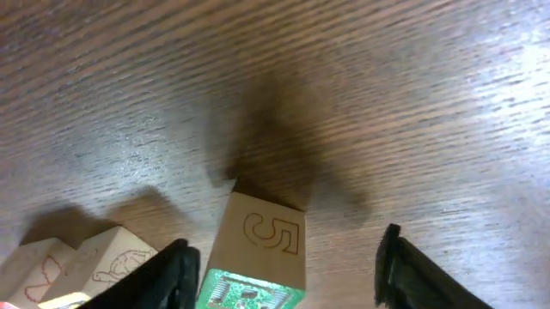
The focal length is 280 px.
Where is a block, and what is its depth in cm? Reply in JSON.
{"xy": [254, 278], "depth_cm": 7.9}
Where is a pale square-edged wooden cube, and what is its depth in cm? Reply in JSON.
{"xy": [31, 267], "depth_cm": 12.1}
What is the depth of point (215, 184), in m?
0.10
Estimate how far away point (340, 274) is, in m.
0.13
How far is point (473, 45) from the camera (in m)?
0.07
